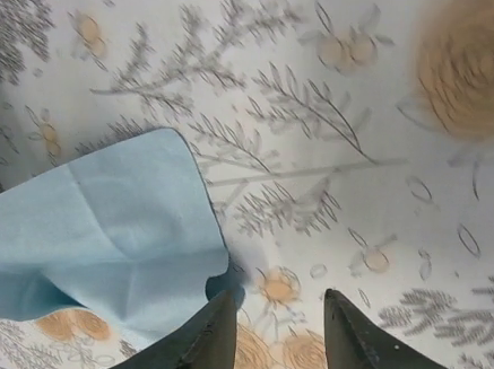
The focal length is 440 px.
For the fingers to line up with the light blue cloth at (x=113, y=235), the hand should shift 0.074 m left.
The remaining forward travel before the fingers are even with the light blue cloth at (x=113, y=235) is 0.051 m.
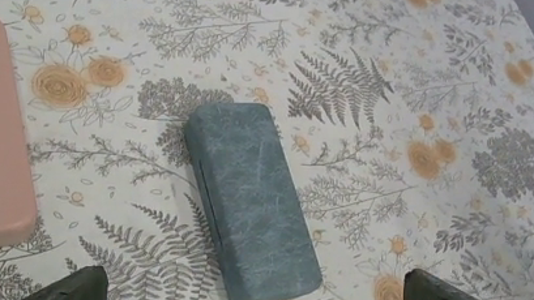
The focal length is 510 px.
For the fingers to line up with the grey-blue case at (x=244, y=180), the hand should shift 0.010 m left.
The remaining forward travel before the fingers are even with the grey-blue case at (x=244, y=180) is 0.185 m.
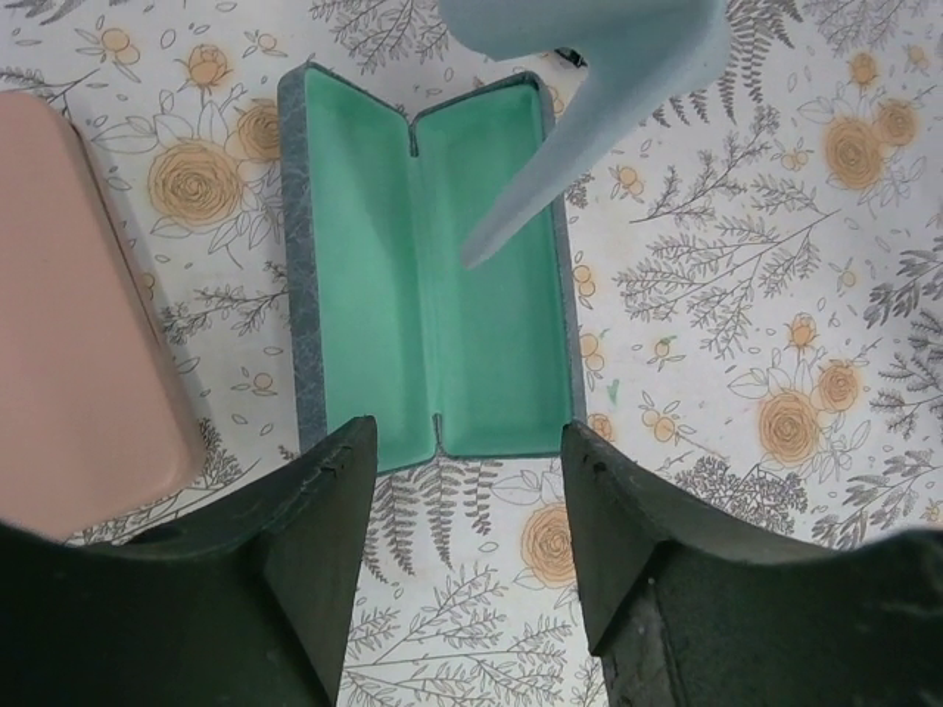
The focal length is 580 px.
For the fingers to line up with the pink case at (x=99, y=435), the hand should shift 0.137 m left.
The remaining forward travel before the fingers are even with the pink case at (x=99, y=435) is 0.032 m.
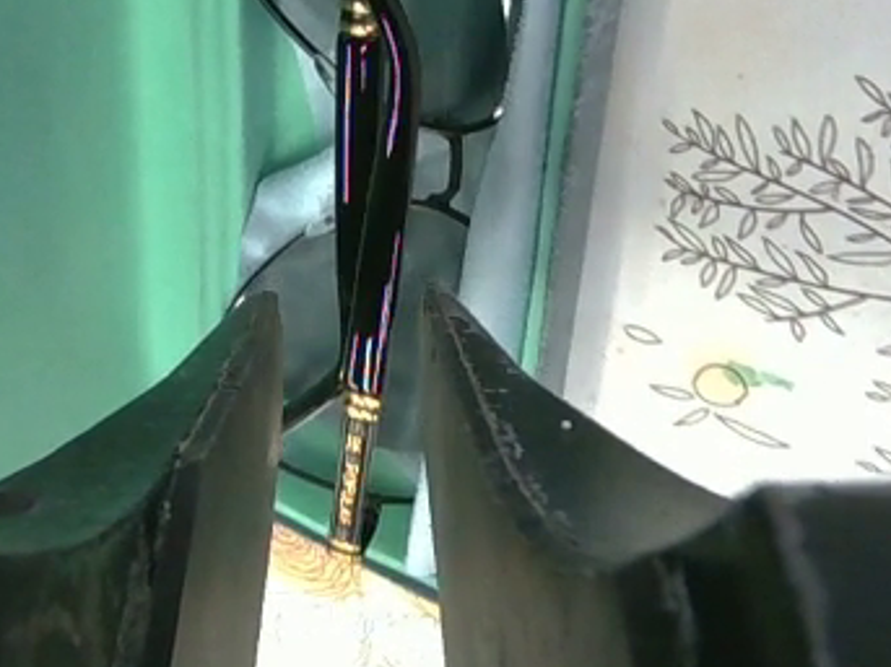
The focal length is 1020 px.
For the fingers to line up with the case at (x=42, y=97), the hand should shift 0.045 m left.
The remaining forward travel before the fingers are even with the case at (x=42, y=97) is 0.029 m.
